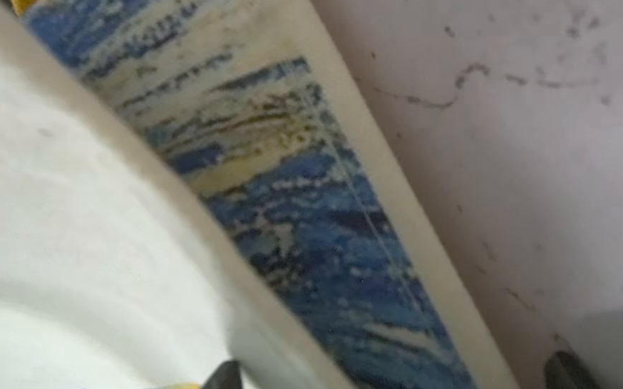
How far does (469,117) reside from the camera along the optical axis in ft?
0.261

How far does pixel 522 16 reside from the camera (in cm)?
6.0

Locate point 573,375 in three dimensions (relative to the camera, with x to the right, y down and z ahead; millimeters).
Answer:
(47, 30, 85)

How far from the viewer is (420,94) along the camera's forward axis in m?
0.087

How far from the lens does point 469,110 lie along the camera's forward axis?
0.079m

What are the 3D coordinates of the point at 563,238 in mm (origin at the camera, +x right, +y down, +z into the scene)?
(42, 7, 77)

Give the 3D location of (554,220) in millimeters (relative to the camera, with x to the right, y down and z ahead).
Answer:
(41, 4, 76)

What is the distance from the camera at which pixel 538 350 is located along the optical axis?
10.0cm

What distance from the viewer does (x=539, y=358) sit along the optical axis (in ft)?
0.329

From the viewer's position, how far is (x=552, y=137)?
0.067 m

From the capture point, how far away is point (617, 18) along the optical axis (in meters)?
0.050

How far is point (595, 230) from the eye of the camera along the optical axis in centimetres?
7.0
